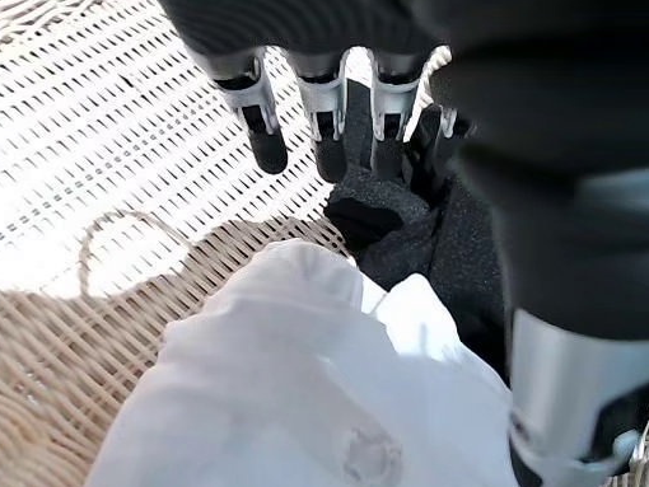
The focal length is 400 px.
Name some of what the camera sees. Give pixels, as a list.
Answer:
- white garment [306, 439]
- black garment [432, 242]

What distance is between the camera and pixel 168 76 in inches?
9.49

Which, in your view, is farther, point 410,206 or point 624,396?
point 410,206

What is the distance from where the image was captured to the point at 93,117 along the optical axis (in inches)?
8.55

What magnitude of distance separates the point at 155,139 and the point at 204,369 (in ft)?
0.457

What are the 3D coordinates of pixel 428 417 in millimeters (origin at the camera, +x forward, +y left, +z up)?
(132, -36, -60)

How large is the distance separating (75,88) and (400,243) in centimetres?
18.3

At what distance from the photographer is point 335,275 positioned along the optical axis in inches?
6.55

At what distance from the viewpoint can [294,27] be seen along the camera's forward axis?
0.076 m

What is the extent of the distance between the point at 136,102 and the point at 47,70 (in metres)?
0.042

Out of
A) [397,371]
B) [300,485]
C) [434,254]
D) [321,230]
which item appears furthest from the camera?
[321,230]

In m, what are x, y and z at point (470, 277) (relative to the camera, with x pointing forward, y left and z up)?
(0.178, -0.066, -0.015)

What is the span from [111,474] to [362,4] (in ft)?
0.460

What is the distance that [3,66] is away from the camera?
8.28 inches

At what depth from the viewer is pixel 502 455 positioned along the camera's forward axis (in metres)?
0.125

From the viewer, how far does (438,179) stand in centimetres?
19.2

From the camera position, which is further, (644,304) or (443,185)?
(443,185)

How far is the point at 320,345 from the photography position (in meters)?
0.145
